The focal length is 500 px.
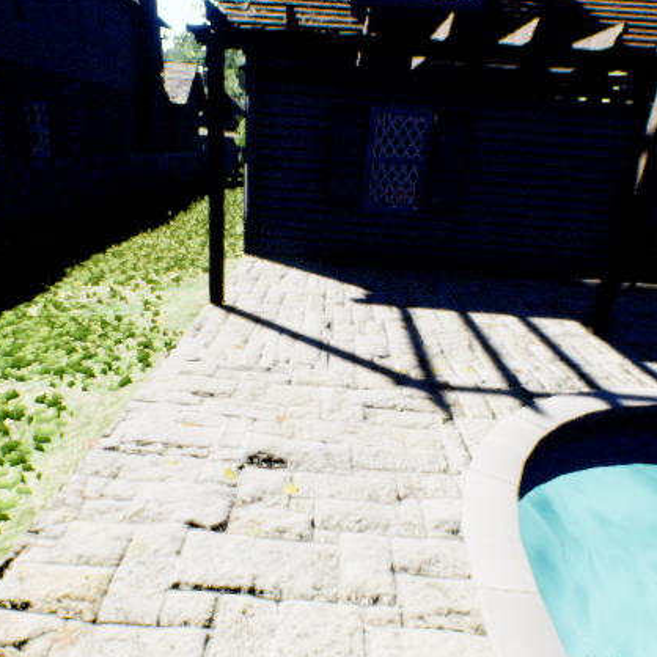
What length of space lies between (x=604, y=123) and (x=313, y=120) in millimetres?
4729

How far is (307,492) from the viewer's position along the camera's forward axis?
306 cm

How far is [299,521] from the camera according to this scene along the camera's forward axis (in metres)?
2.82

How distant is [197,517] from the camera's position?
2.76 meters

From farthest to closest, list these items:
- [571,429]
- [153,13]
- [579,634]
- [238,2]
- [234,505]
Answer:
[153,13] → [238,2] → [579,634] → [571,429] → [234,505]

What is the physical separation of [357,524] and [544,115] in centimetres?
804

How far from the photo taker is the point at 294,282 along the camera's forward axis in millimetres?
7752

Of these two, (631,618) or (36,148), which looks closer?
(631,618)

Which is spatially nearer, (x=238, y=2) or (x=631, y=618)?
(x=631, y=618)

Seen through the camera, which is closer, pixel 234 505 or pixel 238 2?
pixel 234 505

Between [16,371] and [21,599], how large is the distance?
264 cm

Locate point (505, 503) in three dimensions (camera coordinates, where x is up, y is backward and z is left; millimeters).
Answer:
(-1083, -3074, -1076)

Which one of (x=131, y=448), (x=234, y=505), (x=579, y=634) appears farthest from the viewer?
(x=579, y=634)

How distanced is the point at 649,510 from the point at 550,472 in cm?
153

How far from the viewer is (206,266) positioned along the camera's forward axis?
8228mm

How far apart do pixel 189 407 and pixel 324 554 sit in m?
1.79

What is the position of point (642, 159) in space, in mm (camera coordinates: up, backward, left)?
(1826, -5801, -3415)

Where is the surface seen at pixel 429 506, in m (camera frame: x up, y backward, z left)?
(-1.10, -3.04, -0.61)

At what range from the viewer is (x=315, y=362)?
16.3ft

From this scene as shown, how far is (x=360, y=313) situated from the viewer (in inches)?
257

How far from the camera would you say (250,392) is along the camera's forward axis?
4248 millimetres

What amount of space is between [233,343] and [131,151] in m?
21.3

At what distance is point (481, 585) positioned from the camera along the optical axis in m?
2.45
